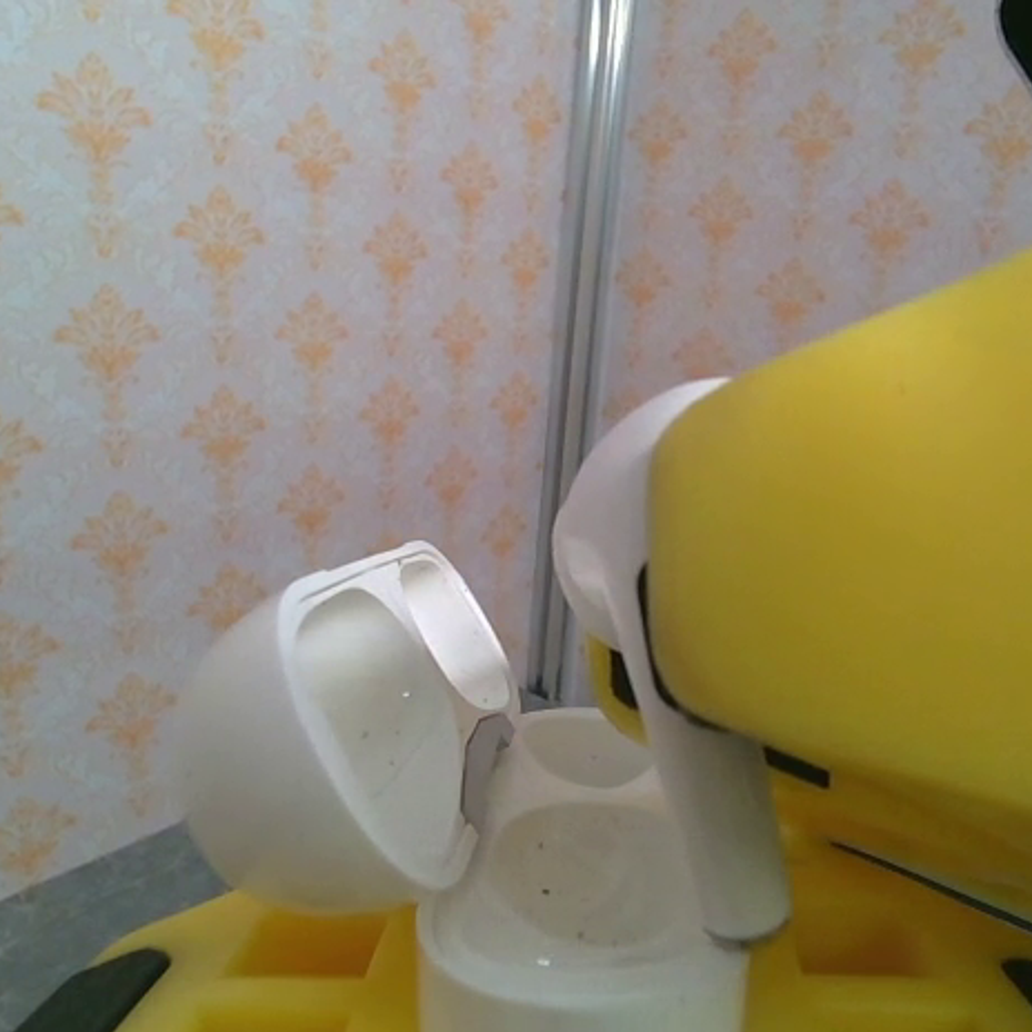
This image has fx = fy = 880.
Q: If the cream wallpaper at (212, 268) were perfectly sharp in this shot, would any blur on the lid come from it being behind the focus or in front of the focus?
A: In front of the focus
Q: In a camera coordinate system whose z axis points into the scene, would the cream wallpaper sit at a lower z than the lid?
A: No
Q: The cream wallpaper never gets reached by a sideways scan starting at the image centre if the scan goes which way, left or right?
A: Right
